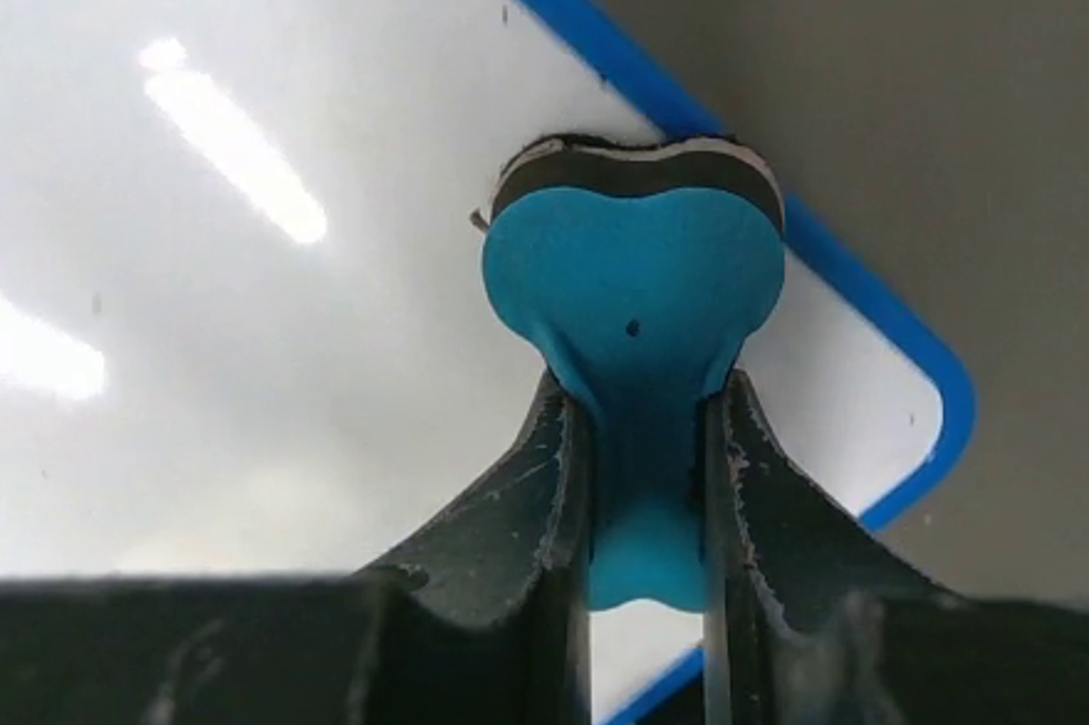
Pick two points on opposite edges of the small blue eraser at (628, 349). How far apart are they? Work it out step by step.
Physical size: about 6.3 cm
Endpoints: (624, 601), (632, 146)
Size in the image = sqrt((632 - 624)^2 + (601 - 146)^2) = 455 px
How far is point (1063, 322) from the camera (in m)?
0.19
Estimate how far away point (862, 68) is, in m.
0.17
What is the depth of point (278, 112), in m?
0.15
